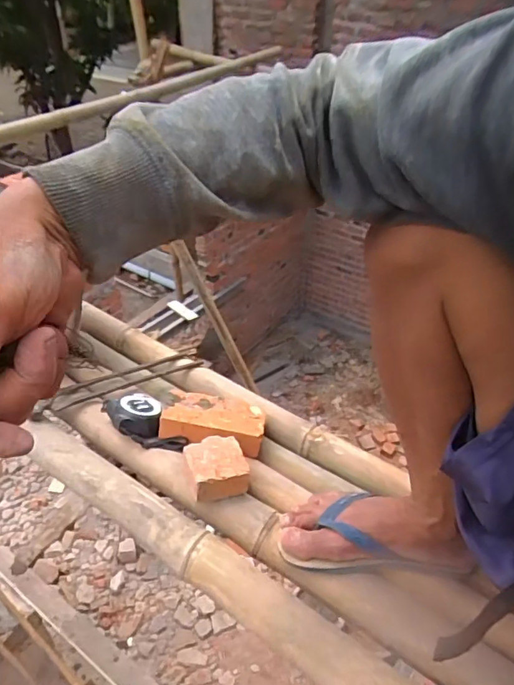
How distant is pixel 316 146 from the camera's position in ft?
1.090

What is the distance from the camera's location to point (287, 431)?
2.651 feet

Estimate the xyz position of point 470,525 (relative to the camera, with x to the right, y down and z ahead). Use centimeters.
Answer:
(18.7, 16.1, 42.2)

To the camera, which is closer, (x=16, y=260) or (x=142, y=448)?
(x=16, y=260)

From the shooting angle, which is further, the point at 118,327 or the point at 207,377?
the point at 118,327

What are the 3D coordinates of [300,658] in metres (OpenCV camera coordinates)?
(0.049, 0.353, 0.535)

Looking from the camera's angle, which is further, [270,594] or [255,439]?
[255,439]

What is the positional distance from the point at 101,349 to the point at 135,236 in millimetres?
695

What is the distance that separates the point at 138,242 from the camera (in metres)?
0.312

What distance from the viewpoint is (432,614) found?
1.826 feet

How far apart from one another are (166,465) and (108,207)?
527 millimetres

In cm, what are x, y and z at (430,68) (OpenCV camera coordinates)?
(10.0, -15.7, 28.2)

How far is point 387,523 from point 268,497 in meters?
0.187

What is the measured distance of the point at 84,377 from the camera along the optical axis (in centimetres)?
89.1

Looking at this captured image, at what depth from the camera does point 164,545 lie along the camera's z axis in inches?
24.79

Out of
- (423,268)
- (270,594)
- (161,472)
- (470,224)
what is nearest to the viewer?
(470,224)

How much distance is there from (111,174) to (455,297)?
0.804 feet

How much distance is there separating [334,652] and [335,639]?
14 mm

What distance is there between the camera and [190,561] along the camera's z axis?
61.0 centimetres

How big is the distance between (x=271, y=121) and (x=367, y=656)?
548mm

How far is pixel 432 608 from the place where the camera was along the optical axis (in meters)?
0.560

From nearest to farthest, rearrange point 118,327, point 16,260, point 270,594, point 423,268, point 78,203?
point 16,260
point 78,203
point 423,268
point 270,594
point 118,327

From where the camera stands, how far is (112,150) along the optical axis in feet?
0.951
